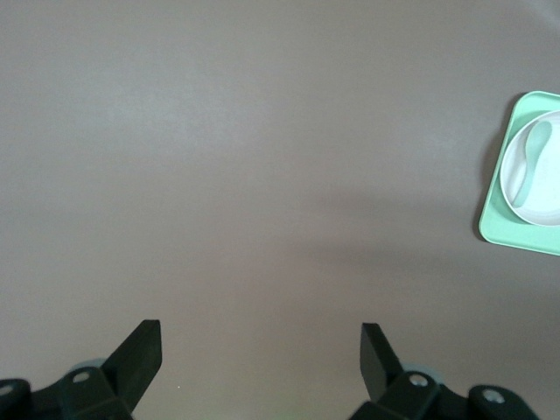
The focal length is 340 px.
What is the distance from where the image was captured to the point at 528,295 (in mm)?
631

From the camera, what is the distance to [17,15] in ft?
1.783

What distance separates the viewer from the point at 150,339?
0.138m

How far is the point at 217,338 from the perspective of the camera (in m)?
0.638

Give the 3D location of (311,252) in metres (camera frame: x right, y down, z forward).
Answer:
(0.051, 0.070, 0.612)

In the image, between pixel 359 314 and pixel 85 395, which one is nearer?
pixel 85 395

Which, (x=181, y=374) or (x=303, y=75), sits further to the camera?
(x=181, y=374)

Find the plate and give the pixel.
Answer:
(551,189)

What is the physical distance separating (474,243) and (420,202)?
130mm

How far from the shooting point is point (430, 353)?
0.647 m

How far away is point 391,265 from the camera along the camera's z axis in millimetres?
619

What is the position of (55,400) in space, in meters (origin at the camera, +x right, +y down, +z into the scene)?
(-0.067, 0.055, 0.099)

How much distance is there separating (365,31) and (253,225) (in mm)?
375

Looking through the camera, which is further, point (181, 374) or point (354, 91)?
point (181, 374)

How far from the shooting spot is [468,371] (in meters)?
0.654

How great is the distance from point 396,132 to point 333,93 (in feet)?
0.418

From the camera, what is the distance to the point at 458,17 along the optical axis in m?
0.552

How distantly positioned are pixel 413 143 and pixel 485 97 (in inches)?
5.59
